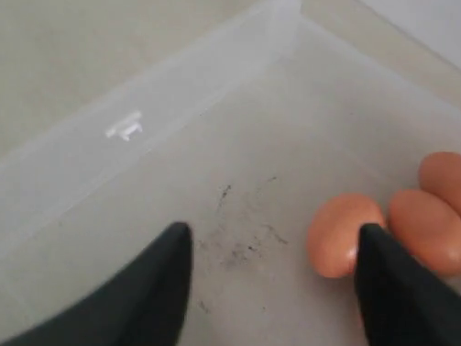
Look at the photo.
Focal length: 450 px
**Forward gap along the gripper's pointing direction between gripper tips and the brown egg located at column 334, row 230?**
About 13.3 centimeters.

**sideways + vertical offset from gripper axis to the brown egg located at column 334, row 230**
It's 3.3 centimeters right and 7.8 centimeters down in the gripper's frame.

